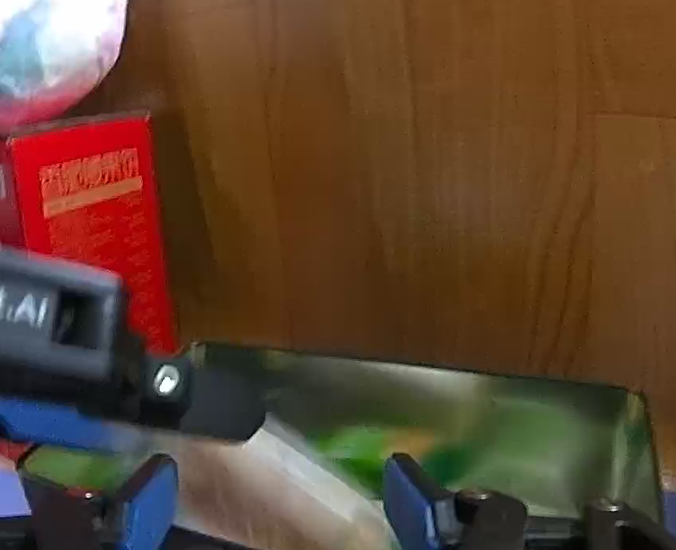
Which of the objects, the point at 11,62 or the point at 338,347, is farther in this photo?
the point at 338,347

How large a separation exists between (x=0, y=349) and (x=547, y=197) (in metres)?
0.258

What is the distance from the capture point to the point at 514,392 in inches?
9.26

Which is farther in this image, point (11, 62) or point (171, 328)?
point (171, 328)

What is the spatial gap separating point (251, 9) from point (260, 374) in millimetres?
203

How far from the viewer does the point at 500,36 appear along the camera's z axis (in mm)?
263

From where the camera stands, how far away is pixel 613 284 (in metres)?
0.282

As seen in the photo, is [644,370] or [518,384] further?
[644,370]

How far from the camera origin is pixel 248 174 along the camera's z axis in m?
0.353

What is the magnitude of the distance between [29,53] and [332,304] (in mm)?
221

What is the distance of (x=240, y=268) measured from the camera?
14.80 inches

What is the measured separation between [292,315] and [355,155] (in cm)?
11.0

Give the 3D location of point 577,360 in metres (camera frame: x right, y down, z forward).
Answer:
(0.131, 0.044, 0.303)

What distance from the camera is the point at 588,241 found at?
28.0cm

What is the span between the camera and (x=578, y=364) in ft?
0.992

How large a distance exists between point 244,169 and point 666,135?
0.237 meters

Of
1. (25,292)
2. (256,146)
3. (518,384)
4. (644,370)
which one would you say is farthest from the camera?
(256,146)

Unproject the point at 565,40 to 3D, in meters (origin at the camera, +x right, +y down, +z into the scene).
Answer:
(0.108, -0.111, 0.251)

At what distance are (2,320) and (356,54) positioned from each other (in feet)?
0.826

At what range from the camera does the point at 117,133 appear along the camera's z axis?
307 mm

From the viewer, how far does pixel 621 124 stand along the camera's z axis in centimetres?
25.4

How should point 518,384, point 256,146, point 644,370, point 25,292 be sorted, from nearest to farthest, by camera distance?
point 25,292
point 518,384
point 644,370
point 256,146

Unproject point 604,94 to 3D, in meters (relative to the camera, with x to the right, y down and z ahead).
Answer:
(0.126, -0.086, 0.252)
